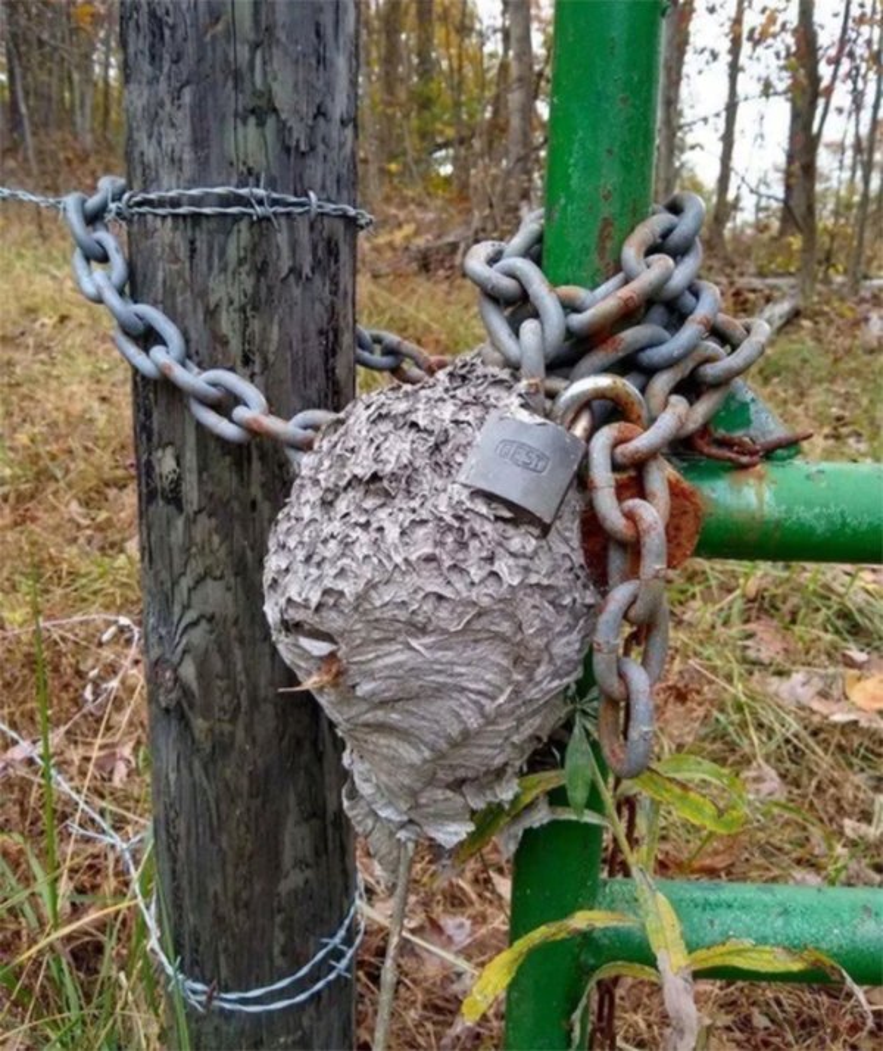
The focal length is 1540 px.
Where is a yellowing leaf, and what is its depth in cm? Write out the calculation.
Pixel: (524, 948)
Opposite edges: (461, 1007), (621, 913)
Apparent size = √((621 - 461)² + (1007 - 913)²) = 186 px
Actual size ≈ 9.6 cm
Distance = focal length · actual size / apparent size = 1540 · 9.6 / 186 = 79.5 cm
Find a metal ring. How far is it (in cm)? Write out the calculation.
Pixel: (637, 723)
Opposite edges: (624, 777), (632, 660)
Apparent size = √((632 - 624)² + (777 - 660)²) = 117 px
Actual size ≈ 5.4 cm
Distance = focal length · actual size / apparent size = 1540 · 5.4 / 117 = 71.1 cm
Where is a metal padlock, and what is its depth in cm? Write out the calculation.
Pixel: (524, 464)
Opposite edges: (468, 455), (576, 474)
Apparent size = √((576 - 468)² + (474 - 455)²) = 110 px
Actual size ≈ 5.1 cm
Distance = focal length · actual size / apparent size = 1540 · 5.1 / 110 = 71.4 cm
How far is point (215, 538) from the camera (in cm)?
87.6
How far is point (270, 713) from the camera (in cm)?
91.0
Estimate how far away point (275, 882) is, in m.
0.941
